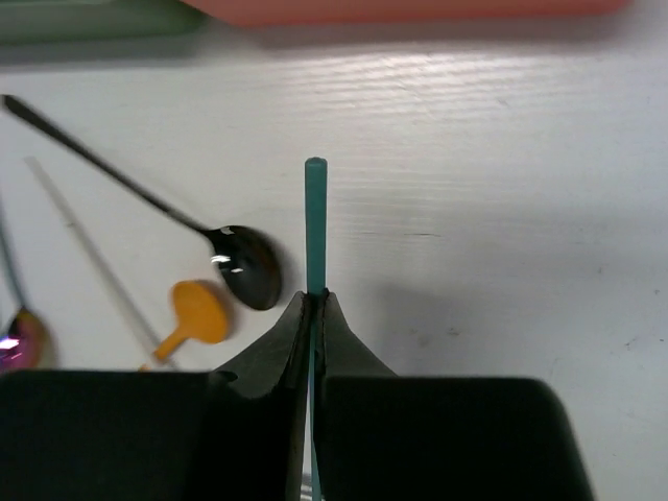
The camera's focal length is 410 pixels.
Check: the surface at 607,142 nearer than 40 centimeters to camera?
yes
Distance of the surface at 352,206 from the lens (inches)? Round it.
Its depth is about 8 inches.
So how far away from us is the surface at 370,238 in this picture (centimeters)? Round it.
About 21 centimeters from the camera.
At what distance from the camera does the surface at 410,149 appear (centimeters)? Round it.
Approximately 19 centimeters.
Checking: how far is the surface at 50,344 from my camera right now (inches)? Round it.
It's roughly 11 inches from the lens.
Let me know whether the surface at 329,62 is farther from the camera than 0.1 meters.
yes
